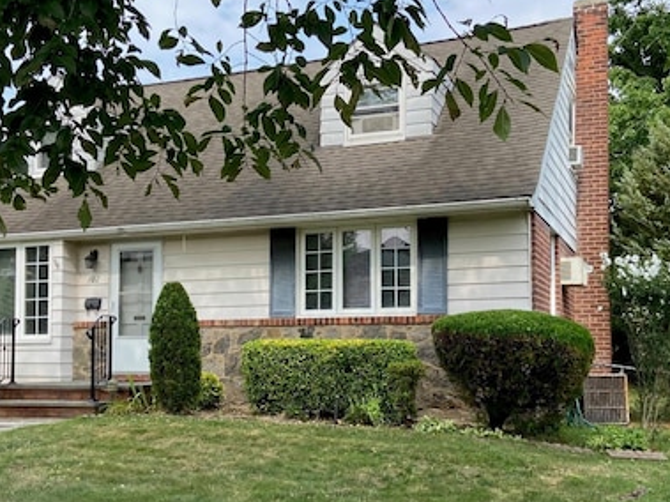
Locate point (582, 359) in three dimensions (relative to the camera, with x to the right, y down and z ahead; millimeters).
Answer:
(2861, 1265, 9464)

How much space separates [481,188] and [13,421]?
6981 millimetres

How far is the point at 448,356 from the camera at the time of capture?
380 inches

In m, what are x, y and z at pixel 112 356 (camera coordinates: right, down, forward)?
(-3.49, 1.65, 12.56)

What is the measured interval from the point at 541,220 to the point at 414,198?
6.15ft

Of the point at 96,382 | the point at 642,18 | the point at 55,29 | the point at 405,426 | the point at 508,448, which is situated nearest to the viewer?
the point at 55,29

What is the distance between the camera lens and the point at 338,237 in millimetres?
11585

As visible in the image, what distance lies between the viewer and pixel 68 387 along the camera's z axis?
11657 mm

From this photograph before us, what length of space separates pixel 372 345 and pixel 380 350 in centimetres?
14

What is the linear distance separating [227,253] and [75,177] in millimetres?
8777

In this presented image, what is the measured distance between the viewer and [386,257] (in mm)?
11375

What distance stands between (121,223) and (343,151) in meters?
3.61

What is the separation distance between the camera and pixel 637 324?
12189 mm

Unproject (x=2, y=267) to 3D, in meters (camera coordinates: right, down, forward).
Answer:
(-5.46, 0.28, 13.21)

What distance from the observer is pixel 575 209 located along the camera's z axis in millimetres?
14541

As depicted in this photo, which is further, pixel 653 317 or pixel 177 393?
pixel 653 317

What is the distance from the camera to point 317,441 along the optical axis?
27.8ft

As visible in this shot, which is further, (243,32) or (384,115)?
(384,115)

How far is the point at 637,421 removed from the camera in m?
13.3

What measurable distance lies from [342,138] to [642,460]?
6601mm

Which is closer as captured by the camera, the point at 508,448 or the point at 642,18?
the point at 508,448

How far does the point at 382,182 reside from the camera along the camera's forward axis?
37.9ft

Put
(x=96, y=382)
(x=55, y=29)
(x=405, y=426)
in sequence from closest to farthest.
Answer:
1. (x=55, y=29)
2. (x=405, y=426)
3. (x=96, y=382)
